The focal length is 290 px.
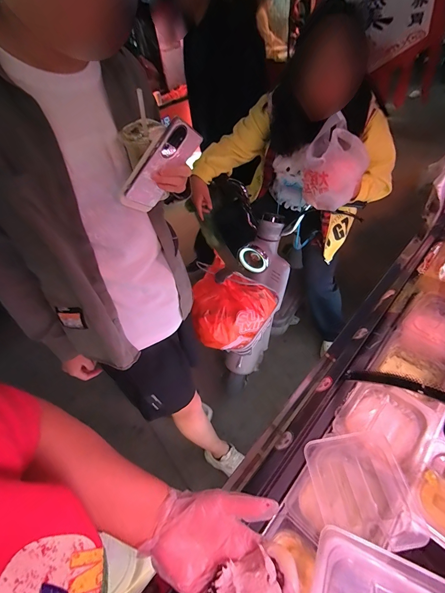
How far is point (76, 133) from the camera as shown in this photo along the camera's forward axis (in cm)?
52.2

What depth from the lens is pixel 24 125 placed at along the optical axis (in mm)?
458

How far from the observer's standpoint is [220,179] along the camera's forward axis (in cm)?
169.8

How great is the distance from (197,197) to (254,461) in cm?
94.0

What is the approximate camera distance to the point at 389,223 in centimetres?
203.1

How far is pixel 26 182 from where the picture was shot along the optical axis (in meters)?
0.477

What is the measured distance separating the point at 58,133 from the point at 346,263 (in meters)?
2.070

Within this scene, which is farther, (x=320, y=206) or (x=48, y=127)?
(x=320, y=206)

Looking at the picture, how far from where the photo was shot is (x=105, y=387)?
1757 mm

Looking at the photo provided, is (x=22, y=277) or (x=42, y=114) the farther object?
(x=22, y=277)

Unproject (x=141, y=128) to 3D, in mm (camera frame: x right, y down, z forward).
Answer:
(-154, -320, 555)

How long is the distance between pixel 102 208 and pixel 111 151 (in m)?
0.110

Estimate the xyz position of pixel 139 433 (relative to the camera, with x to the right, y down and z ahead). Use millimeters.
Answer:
(-469, 776, 1626)

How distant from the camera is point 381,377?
57.3 cm

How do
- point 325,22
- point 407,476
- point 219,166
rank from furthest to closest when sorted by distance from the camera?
point 219,166, point 325,22, point 407,476

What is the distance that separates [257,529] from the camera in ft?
1.117

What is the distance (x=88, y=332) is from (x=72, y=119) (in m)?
0.442

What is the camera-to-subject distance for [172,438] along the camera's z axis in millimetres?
1486

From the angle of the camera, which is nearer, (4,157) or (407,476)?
(4,157)

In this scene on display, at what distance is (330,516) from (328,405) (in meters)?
0.196

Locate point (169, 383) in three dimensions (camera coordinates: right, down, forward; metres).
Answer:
(-0.164, 0.273, 0.895)

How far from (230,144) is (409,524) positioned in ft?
4.092

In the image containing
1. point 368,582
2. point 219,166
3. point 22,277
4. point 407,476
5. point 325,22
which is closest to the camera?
point 368,582
